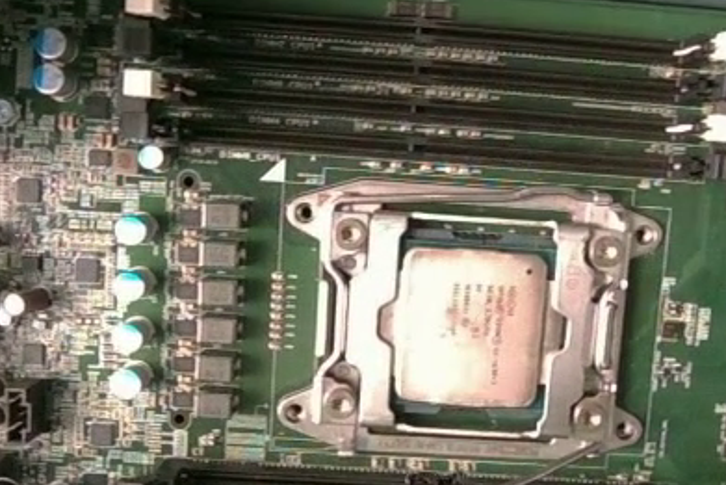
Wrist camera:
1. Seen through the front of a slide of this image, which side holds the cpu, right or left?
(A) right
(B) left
A
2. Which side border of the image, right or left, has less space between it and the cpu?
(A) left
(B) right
B
